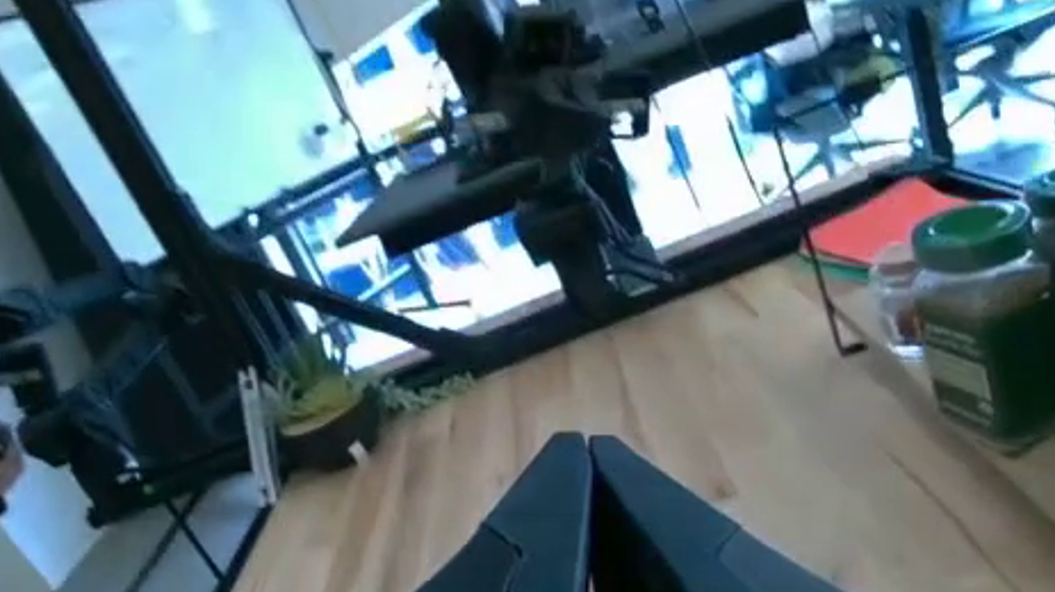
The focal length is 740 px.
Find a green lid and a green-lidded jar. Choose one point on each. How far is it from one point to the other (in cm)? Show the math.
Green lid: pixel (971, 240), depth ≈ 30.4 cm
Green-lidded jar: pixel (996, 354), depth ≈ 31.2 cm
Gap across the image ≈ 5.0 cm
Depth gap = 31.2 - 30.4 = 0.8 cm
Distance = sqrt(gap across the image^2 + depth gap^2) = sqrt(5.0^2 + 0.8^2) = 5.1 cm
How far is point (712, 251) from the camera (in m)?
0.793
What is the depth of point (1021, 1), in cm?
255.8
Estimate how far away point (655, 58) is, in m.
1.015
